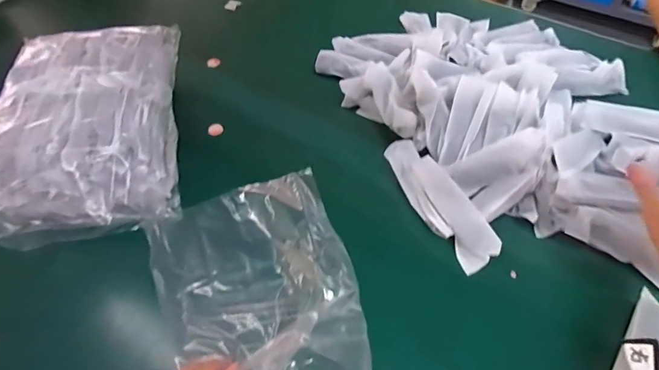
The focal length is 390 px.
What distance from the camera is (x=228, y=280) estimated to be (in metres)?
0.495

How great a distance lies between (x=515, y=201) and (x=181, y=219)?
456mm

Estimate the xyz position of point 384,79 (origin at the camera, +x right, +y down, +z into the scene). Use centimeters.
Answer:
(8.8, -17.2, 63.4)

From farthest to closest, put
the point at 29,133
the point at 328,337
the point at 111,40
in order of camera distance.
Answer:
1. the point at 111,40
2. the point at 29,133
3. the point at 328,337

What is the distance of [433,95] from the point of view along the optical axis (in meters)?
0.576

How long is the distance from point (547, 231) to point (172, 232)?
501 millimetres

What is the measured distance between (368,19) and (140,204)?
611 millimetres

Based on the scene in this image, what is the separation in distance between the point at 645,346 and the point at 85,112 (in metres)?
0.650

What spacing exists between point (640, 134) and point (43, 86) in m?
0.824

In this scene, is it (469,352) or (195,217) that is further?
(469,352)

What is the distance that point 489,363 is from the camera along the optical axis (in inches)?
24.27

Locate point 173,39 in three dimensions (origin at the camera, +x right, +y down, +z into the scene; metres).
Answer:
(-0.250, -0.234, 0.626)

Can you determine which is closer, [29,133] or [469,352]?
[29,133]

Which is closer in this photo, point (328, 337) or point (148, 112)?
point (328, 337)

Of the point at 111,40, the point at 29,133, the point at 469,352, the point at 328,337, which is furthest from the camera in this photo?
the point at 469,352

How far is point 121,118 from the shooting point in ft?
1.616

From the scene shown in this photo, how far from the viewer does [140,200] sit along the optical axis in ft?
1.688

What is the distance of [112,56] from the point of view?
21.63 inches

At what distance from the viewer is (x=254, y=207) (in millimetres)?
550

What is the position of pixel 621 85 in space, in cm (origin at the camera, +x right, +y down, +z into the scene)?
(48.9, -16.7, 65.4)

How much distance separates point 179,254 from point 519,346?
516 mm

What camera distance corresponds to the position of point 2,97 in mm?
506

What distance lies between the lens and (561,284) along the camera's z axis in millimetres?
564
